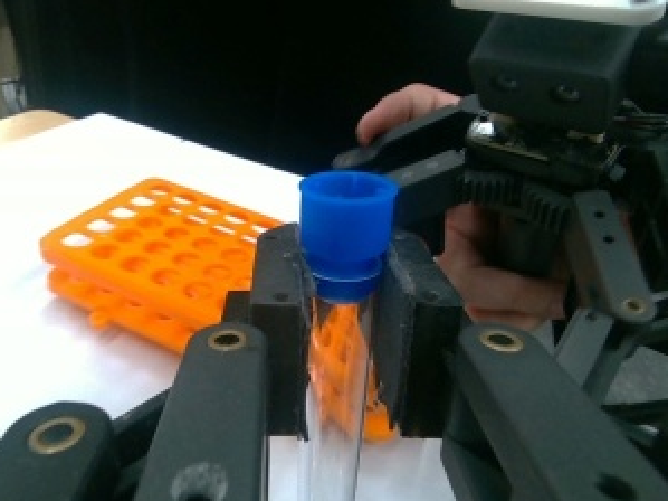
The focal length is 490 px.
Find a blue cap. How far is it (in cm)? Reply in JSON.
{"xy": [347, 220], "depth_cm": 8.9}
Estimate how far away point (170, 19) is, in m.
1.216
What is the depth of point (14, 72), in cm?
160.3
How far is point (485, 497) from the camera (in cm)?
6.8
